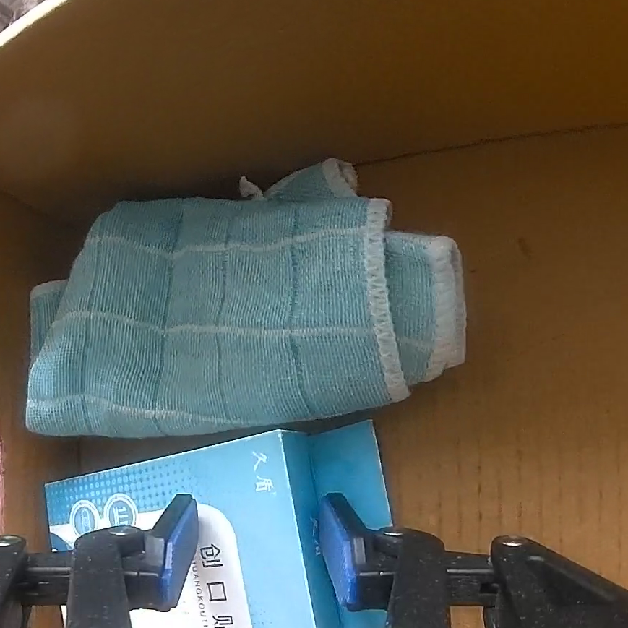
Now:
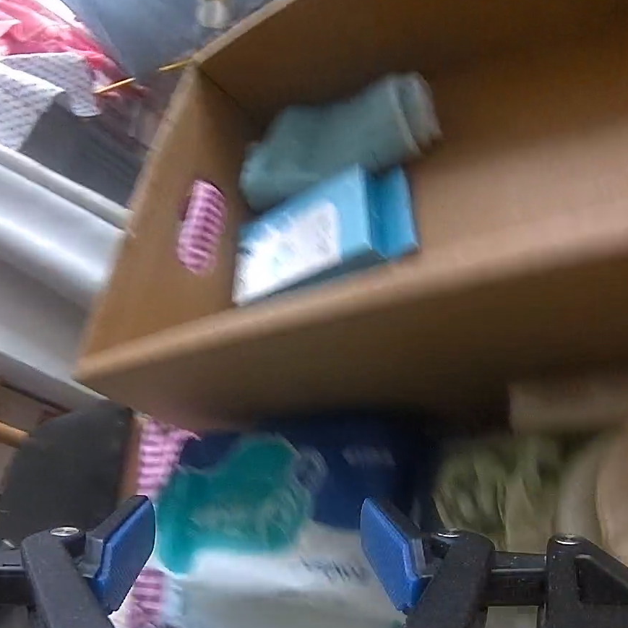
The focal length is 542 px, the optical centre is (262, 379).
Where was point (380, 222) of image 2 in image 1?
[320, 552]
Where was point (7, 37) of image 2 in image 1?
out of view
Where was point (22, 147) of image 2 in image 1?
out of view
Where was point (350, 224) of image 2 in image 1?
[261, 575]
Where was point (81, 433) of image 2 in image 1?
out of view
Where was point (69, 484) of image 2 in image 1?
out of view
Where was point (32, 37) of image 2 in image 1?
out of view
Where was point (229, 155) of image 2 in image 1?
out of view
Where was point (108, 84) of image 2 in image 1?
out of view
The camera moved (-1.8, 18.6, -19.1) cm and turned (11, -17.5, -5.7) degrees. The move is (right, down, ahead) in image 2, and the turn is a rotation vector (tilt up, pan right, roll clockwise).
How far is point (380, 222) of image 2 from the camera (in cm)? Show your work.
In image 1: (320, 552)
Lens distortion: too large to triangulate
Depth by eye ≈ 32.7 cm
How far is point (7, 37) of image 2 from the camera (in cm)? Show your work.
In image 1: out of view, so can't triangulate
Depth by eye ≈ 153.5 cm
